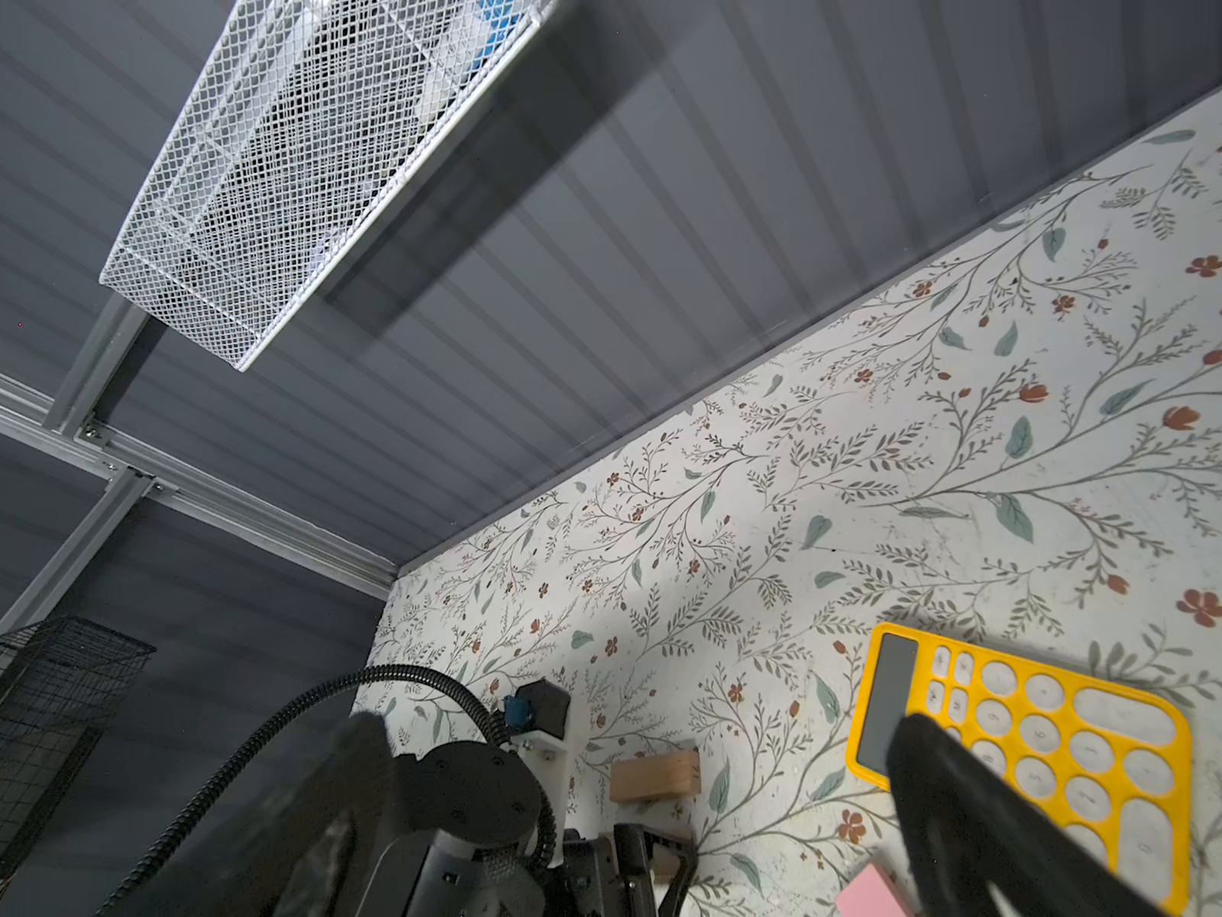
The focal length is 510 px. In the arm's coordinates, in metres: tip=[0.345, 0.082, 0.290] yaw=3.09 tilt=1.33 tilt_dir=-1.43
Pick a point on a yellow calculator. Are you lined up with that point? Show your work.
Yellow calculator: pixel (1086, 743)
Going straight down, the gripper lands at: (991, 901)
Gap right in the picture ≈ 0.069 m
Gap up in the picture ≈ 0.050 m
Picture right, in the arm's axes = (cos(yaw), sin(yaw)) = (cos(3.09), sin(3.09)) = (-0.999, 0.052)
Picture up, in the arm's axes = (-sin(yaw), cos(yaw)) = (-0.052, -0.999)
Move = gap right · picture right + gap up · picture up = 0.069 · (-0.999, 0.052) + 0.050 · (-0.052, -0.999) = (-0.072, -0.046) m
New position = tip + move = (0.345, 0.082) + (-0.072, -0.046) = (0.273, 0.036) m
Length of the move = √((-0.072)² + (-0.046)²) = 0.085 m
Lined up (within 0.02 m)? 0.085 ≥ 0.02, so no
